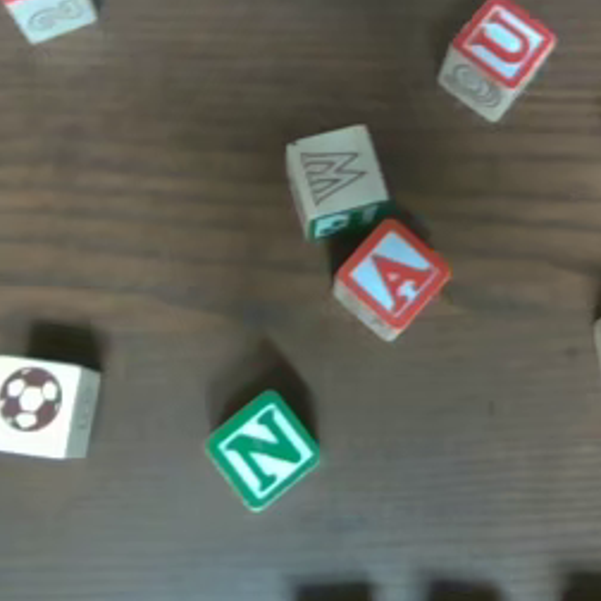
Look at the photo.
From the camera's angle, does the green block at [263, 449] head right if it's pushed at the pale block at [41, 392]? no
Starting from the middle of the photo, should the arm slide left or right to touch the pale block at [41, 392]? left
